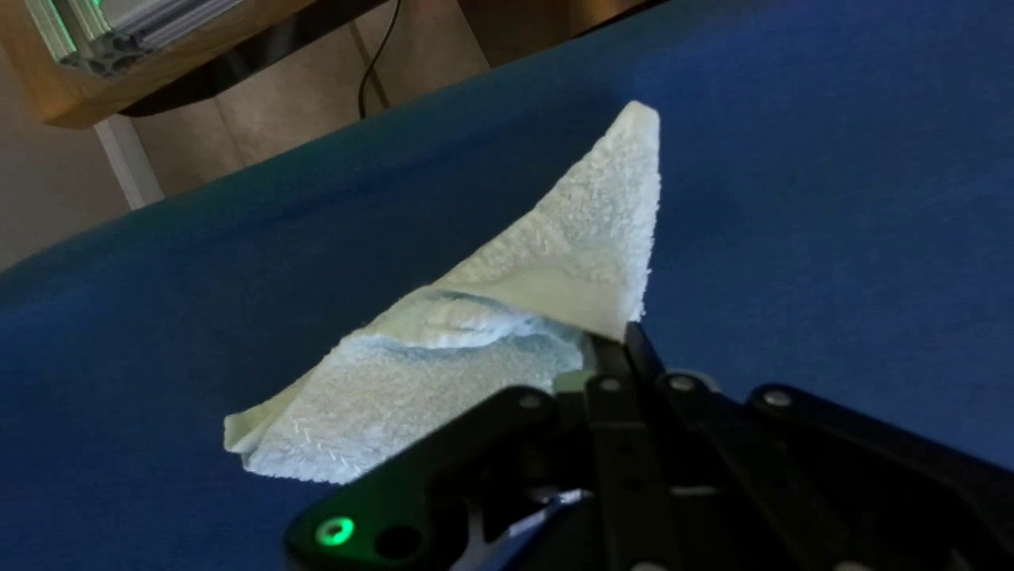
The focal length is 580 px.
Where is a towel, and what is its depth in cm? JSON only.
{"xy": [601, 215], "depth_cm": 18.1}
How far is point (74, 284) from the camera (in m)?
0.256
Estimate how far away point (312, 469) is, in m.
0.211
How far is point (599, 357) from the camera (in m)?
0.146
